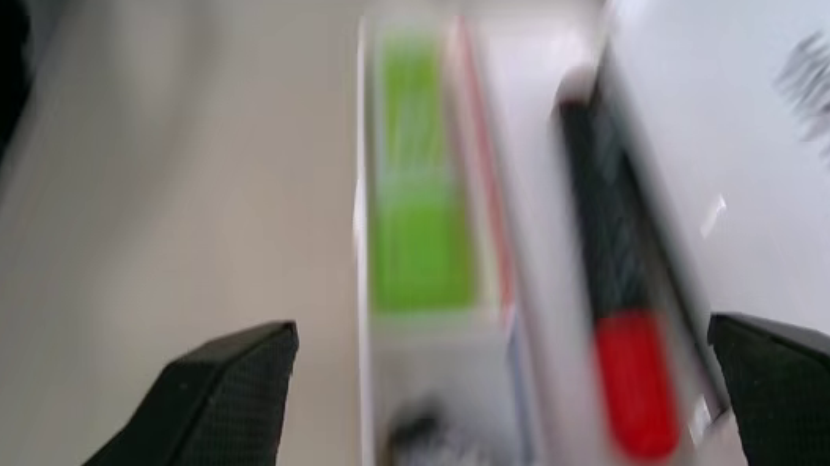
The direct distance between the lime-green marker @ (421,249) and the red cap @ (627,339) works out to 6.7cm.
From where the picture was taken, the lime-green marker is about 19.2cm away.
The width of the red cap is 1.7cm.
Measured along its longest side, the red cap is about 3.9cm.
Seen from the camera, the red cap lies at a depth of 16.6cm.
